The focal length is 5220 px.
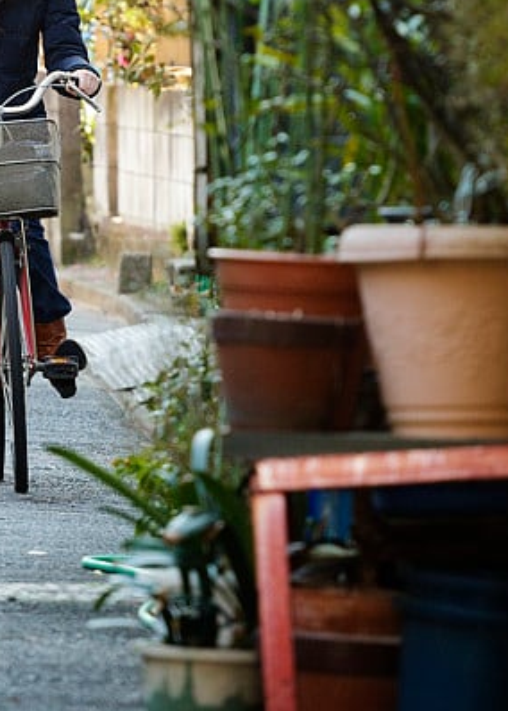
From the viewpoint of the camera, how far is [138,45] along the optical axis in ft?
100

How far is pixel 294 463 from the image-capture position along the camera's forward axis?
10230 mm

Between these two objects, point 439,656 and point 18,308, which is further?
point 18,308

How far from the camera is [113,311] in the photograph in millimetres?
29569

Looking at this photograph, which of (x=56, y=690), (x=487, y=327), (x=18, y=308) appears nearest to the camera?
(x=487, y=327)

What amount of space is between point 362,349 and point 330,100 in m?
0.79

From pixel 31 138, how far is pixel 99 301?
13.3 metres

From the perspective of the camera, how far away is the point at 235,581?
10988 millimetres

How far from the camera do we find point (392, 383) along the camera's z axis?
10.3 meters

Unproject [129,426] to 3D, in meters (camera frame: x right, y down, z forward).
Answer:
(-0.51, 0.29, 21.25)

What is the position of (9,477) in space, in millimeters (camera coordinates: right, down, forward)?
(-866, 435, 18509)

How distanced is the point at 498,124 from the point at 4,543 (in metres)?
5.67

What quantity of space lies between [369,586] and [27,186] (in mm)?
6576

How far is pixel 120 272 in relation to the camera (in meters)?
30.1

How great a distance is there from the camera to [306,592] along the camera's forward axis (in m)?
10.6

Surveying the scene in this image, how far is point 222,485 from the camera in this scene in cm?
1105

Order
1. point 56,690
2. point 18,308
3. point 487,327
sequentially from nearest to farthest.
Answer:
point 487,327, point 56,690, point 18,308

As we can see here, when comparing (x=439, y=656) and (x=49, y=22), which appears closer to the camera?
(x=439, y=656)

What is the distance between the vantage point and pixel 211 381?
13.5m

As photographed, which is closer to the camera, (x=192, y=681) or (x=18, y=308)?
(x=192, y=681)

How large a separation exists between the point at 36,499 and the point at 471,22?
8.00m

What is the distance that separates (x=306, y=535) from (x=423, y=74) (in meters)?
1.42

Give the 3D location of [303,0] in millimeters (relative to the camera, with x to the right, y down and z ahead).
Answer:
(102, -739, 10857)
